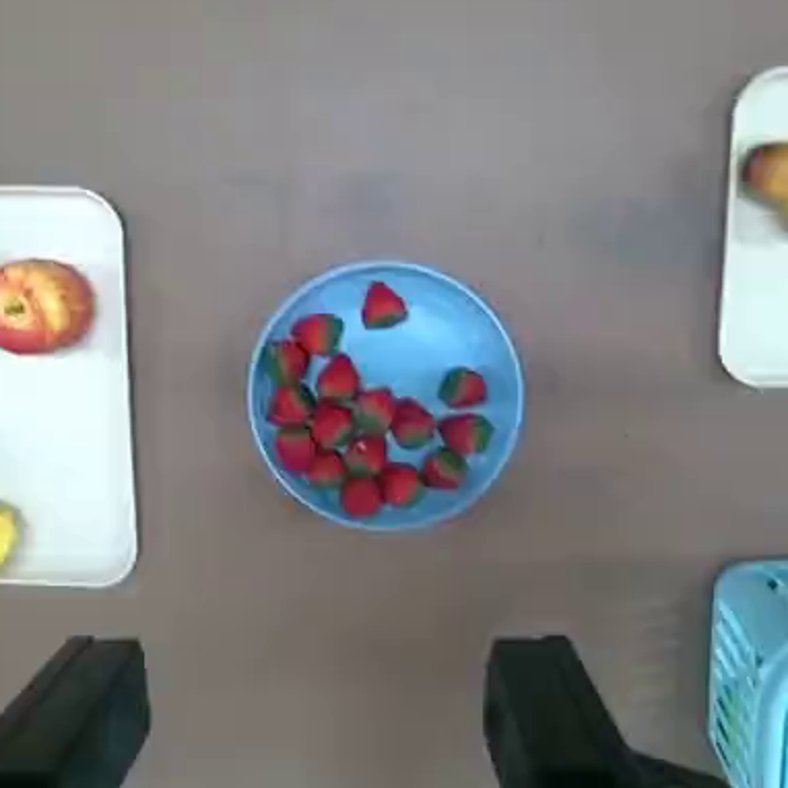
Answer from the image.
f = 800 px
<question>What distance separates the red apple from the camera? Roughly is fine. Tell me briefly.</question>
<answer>From the lens, the red apple is about 54 cm away.</answer>
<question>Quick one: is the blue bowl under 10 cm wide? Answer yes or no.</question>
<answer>no</answer>
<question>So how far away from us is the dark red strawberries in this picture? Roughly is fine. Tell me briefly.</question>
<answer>Seen from the camera, the dark red strawberries lies at a depth of 58 cm.</answer>
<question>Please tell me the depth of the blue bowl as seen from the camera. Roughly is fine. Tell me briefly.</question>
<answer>The blue bowl appears at a camera distance of 58 cm.</answer>
